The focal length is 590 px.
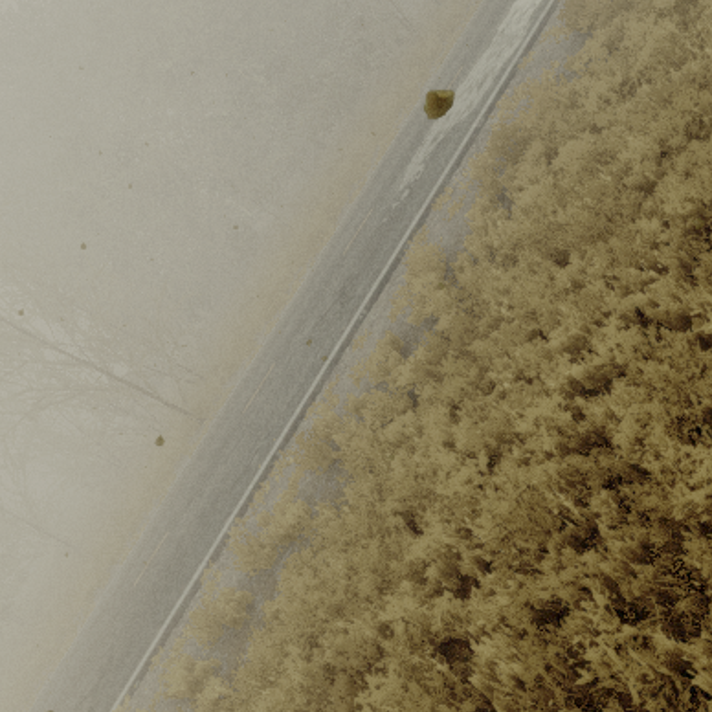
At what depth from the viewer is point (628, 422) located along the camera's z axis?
4525 millimetres

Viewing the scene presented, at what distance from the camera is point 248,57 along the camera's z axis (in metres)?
29.6

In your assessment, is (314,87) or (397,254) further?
(314,87)

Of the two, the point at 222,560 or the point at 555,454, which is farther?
the point at 222,560

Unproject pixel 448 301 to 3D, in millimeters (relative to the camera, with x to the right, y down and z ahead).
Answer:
(1354, -804, 8624)

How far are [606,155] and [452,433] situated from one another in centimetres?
400

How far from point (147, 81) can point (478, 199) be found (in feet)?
81.3

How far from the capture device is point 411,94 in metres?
21.8

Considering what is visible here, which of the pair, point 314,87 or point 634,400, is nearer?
point 634,400

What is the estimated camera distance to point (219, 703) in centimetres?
802

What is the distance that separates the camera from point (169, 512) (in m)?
15.9

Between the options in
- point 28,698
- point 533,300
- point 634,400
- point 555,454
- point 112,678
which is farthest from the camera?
point 28,698

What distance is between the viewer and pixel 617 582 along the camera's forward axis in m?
3.97

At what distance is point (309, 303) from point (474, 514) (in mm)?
11273

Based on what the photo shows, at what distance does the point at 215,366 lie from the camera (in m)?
22.8

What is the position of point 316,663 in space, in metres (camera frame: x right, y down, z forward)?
(-0.44, 3.42, 6.60)

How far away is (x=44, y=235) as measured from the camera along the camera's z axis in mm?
29972

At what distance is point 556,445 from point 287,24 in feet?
97.6

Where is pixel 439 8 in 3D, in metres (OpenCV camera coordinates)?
(3.95, -16.55, 27.69)

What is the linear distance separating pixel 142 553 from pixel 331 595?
11035 millimetres

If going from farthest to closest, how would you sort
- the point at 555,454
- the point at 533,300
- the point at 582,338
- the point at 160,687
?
the point at 160,687, the point at 533,300, the point at 582,338, the point at 555,454

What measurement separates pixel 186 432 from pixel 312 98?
19257 millimetres

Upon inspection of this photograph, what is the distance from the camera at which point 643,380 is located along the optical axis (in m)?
4.76
